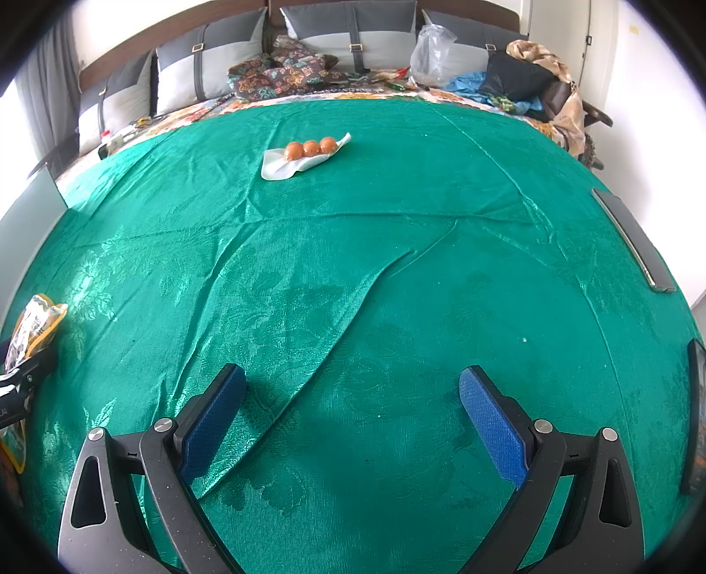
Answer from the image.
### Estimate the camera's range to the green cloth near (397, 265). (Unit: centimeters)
The depth is 15.6 centimeters.

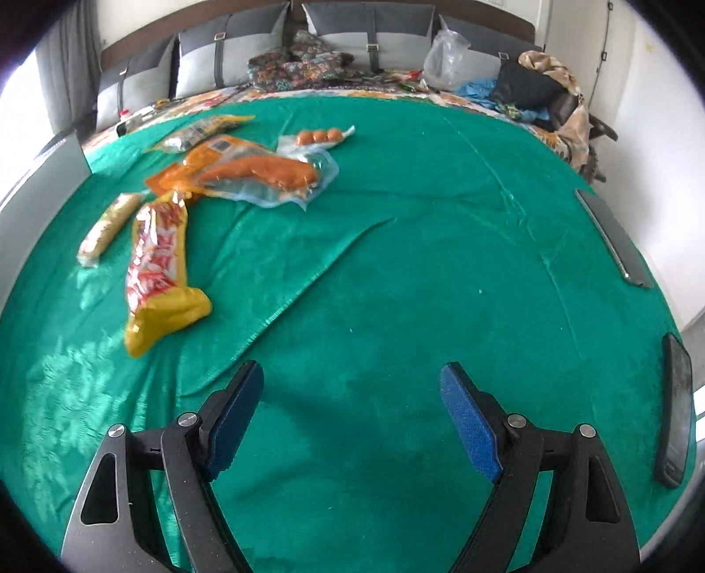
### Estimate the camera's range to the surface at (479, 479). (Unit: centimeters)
The depth is 9.7 centimeters.

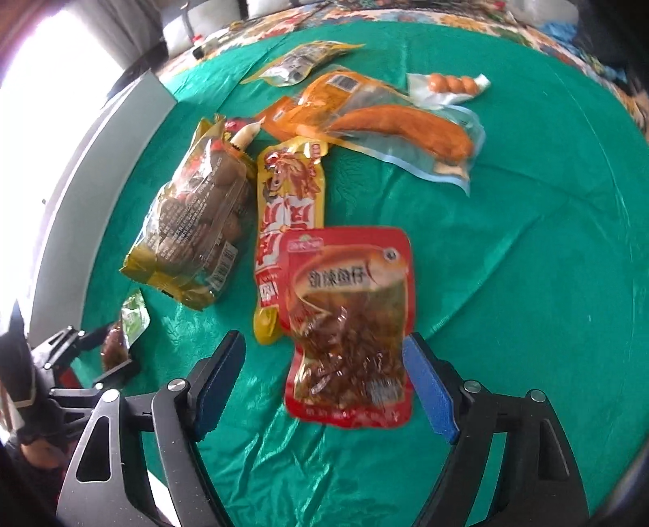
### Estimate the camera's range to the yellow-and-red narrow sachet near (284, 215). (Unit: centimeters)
The depth is 15.1 centimeters.

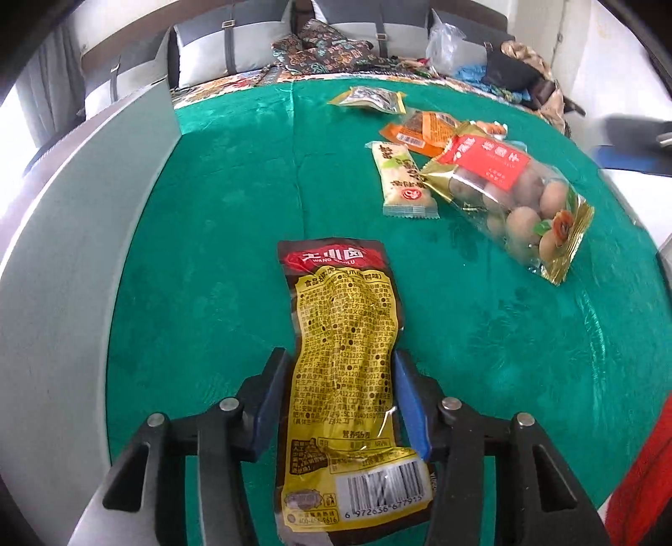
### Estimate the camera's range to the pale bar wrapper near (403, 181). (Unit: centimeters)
The depth is 18.4 centimeters.

